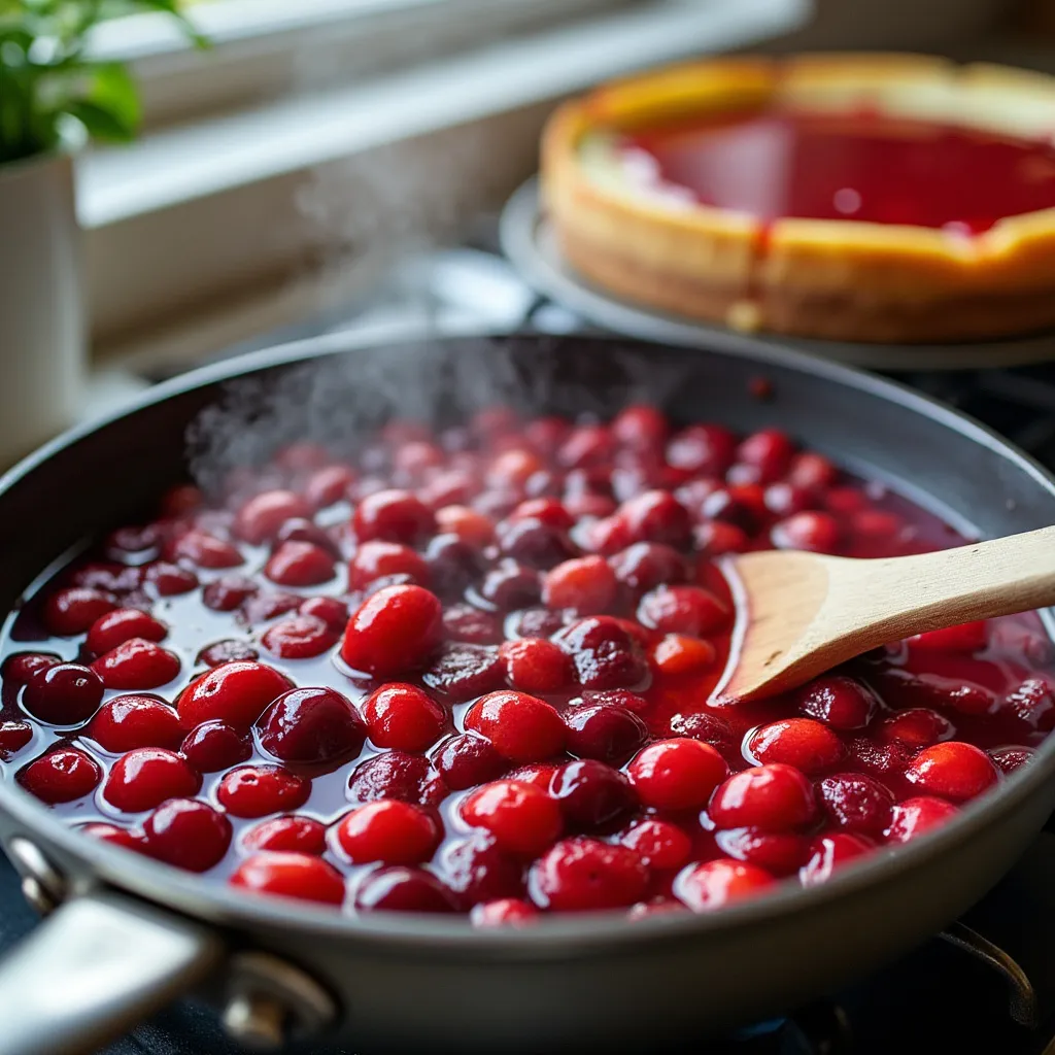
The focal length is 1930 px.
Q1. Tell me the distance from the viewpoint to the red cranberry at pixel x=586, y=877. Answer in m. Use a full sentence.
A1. The z-distance from the camera to the red cranberry at pixel x=586, y=877 is 0.296 m.

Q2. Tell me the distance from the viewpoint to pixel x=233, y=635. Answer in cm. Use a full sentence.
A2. In this image, the depth of pixel x=233, y=635 is roughly 36.6 cm.

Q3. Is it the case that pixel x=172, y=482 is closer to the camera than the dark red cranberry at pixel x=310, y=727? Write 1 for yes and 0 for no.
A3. 0

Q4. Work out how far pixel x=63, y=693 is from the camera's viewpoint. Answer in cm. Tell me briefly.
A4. The depth of pixel x=63, y=693 is 34.1 cm.

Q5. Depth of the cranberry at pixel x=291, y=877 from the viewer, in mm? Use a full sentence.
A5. The cranberry at pixel x=291, y=877 is at a depth of 290 mm.

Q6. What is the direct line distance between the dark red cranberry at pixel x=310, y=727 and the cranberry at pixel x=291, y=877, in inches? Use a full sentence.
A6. The segment joining the dark red cranberry at pixel x=310, y=727 and the cranberry at pixel x=291, y=877 has a length of 1.6 in.

